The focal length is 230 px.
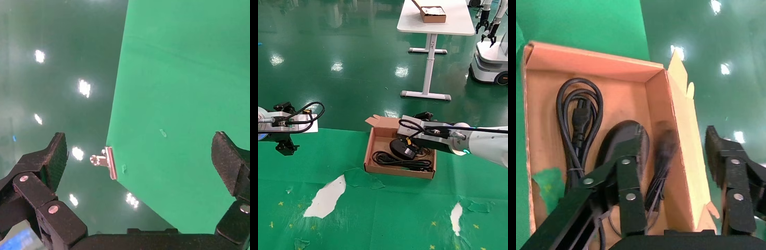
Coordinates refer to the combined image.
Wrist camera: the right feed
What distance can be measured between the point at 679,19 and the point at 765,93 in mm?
1064

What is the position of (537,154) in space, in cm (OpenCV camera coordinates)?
(-11.4, 3.3, 26.3)

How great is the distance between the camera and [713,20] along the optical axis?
180.5 centimetres

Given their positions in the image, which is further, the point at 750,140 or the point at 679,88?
the point at 750,140

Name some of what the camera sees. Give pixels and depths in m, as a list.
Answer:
- green scrap [549,182]: 0.262 m

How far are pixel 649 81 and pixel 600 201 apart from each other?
28.4cm

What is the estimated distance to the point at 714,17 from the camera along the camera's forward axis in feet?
5.996

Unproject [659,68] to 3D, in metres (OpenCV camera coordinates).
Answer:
(0.027, -0.083, 0.337)

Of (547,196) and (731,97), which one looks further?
(731,97)

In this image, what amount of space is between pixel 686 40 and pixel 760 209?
158.9cm

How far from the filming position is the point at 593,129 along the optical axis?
291mm

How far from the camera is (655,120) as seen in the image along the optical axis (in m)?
0.356

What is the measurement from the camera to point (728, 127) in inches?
61.16

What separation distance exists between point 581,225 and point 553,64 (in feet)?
0.772

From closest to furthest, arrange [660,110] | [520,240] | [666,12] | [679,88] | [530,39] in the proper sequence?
[520,240] < [530,39] < [660,110] < [679,88] < [666,12]

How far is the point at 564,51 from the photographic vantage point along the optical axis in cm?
26.1

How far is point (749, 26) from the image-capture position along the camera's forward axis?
215.4 cm

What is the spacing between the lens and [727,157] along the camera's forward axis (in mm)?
114
